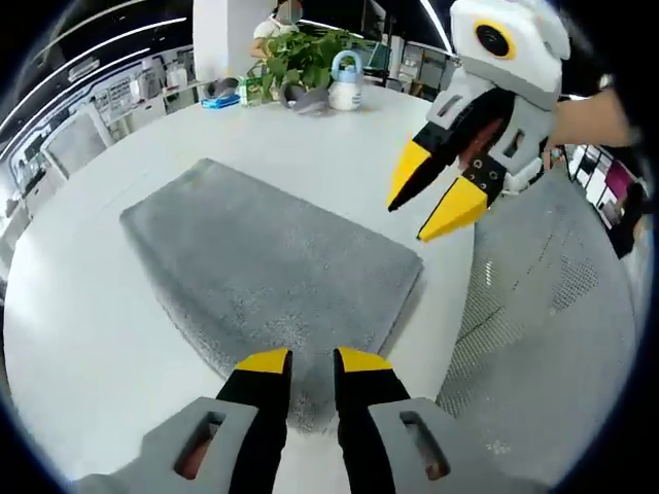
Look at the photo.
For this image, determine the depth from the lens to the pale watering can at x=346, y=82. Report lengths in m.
approximately 0.512 m
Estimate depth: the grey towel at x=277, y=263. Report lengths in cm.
approximately 20.1 cm
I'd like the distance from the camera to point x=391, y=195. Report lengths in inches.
approximately 5.6 in
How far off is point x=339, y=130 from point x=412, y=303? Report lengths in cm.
approximately 42.8 cm
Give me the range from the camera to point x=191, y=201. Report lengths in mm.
approximately 253 mm
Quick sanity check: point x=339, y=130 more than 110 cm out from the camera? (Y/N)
N
